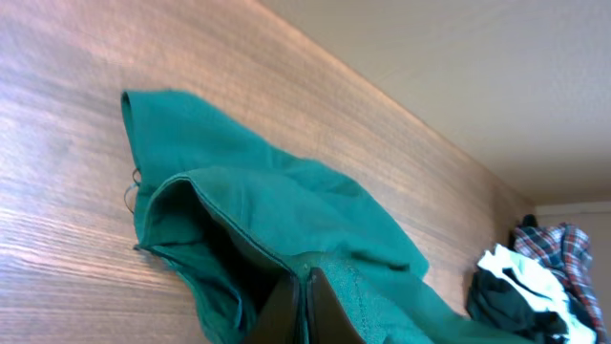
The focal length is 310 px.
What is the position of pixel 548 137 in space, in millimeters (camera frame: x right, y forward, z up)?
(494, 623, 73)

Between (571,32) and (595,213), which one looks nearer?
(571,32)

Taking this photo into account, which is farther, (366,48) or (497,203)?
(497,203)

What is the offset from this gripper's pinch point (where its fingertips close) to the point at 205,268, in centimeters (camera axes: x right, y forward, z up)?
(-8.4, 16.8, -4.8)

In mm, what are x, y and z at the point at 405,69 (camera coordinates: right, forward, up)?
(165, 511, 171)

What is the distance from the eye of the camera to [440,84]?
0.530 meters

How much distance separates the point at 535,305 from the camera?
58.0cm

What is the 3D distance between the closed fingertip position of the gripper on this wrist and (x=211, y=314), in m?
0.209

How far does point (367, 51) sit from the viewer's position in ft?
1.594

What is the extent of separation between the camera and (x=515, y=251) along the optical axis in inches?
27.90

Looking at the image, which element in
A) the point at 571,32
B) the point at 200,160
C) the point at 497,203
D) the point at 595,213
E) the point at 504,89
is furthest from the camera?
the point at 595,213

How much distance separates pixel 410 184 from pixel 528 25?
283 mm

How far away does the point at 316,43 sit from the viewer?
1.588 ft

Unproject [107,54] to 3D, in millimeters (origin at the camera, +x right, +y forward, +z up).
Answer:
(-188, 291, 112)

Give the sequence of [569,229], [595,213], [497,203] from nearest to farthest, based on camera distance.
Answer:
[569,229] < [497,203] < [595,213]

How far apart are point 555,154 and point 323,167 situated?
59.9 centimetres

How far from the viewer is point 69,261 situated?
0.236 metres

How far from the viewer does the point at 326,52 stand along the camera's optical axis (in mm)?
497

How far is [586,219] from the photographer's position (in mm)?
855

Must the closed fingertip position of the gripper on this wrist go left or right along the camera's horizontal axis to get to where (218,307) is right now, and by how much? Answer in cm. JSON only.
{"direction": "left", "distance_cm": 7.5}

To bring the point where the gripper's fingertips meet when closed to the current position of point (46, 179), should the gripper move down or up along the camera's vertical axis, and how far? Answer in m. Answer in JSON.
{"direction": "up", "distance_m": 0.029}

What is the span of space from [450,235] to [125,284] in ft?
1.790

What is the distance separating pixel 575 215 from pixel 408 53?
0.793 metres

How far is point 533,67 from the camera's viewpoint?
467 mm

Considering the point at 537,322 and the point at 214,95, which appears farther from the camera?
the point at 537,322

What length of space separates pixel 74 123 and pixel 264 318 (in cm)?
28.2

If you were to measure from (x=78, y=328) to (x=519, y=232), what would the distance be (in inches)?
33.31
